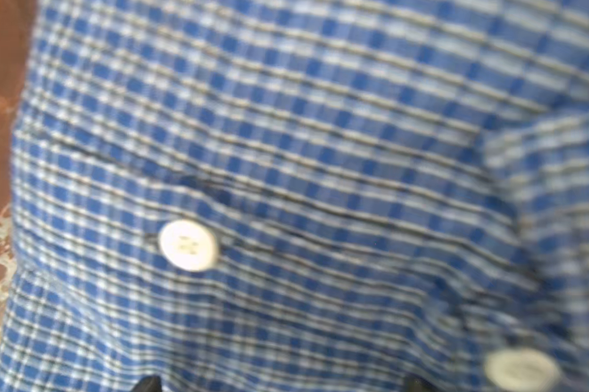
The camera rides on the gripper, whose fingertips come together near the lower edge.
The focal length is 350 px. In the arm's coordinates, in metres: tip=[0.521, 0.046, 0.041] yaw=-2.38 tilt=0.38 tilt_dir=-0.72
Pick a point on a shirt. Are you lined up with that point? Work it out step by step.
Shirt: pixel (331, 69)
Spot straight below the gripper: (282, 391)
Offset right in the image: about 0.010 m
Offset up in the image: about 0.076 m
Image right, in the arm's axes = (cos(yaw), sin(yaw)) = (cos(-2.38), sin(-2.38)) = (-0.724, -0.690)
Image up, in the arm's axes = (-sin(yaw), cos(yaw)) = (0.690, -0.724)
Move = offset right * image right + offset up * image up = 0.010 * (-0.724, -0.690) + 0.076 * (0.690, -0.724) = (0.045, -0.062) m
Goal = tip + move = (0.521, 0.046) + (0.045, -0.062) = (0.566, -0.016) m
Length of the move = sqrt(0.045^2 + (-0.062)^2) = 0.077 m
Lined up (within 0.02 m)? 0.077 >= 0.02, so no
